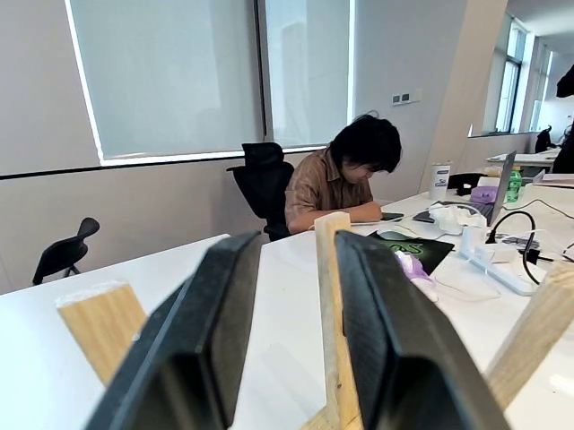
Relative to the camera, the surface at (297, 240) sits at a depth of 72.8 centimetres.
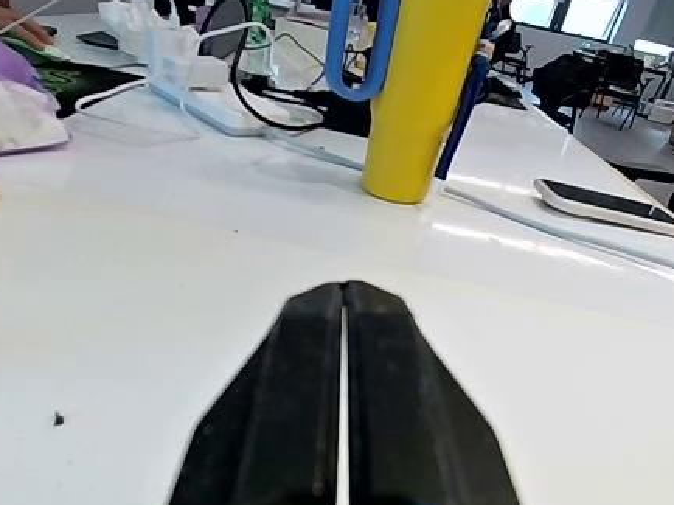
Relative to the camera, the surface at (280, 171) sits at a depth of 48.6 centimetres.
